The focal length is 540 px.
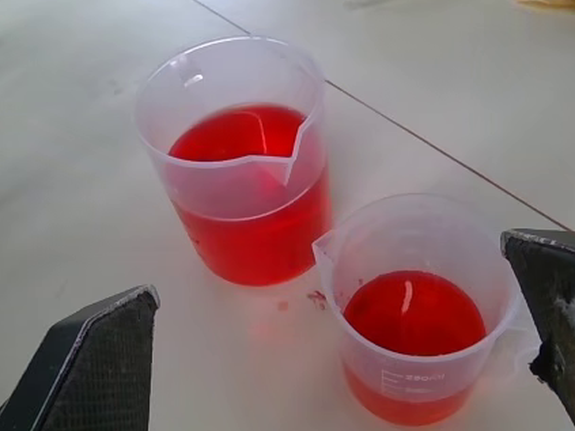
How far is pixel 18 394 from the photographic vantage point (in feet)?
0.210

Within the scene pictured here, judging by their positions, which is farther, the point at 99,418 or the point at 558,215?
the point at 558,215

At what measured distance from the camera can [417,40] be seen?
0.412m

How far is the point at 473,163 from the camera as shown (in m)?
0.328

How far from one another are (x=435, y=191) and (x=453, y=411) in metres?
0.134

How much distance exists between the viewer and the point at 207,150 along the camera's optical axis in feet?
0.900

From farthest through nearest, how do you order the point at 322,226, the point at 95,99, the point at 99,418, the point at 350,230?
the point at 95,99 → the point at 322,226 → the point at 350,230 → the point at 99,418

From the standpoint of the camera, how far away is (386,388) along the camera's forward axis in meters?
0.216

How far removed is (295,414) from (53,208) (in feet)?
0.700

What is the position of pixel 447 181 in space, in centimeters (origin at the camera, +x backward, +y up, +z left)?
(-32.1, 2.0, -9.6)

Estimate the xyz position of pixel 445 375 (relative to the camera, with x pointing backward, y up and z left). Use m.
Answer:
(-0.200, -0.061, -0.061)

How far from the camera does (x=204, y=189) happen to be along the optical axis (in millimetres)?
236

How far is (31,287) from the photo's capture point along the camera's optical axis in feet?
1.015

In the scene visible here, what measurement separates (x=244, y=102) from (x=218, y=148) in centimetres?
2.9

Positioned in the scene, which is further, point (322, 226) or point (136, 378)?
point (322, 226)

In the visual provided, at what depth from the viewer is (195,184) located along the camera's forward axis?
23.5 cm

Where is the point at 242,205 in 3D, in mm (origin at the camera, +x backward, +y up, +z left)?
(-243, 4, 20)

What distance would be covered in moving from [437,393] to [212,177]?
5.09 inches

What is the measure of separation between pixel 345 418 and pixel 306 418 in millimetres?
18

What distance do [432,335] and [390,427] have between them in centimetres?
5.0

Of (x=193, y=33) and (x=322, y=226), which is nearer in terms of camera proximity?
(x=322, y=226)

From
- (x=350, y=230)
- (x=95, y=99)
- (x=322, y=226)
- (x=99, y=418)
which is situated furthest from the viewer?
(x=95, y=99)

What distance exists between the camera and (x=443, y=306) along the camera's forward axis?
22.3 centimetres
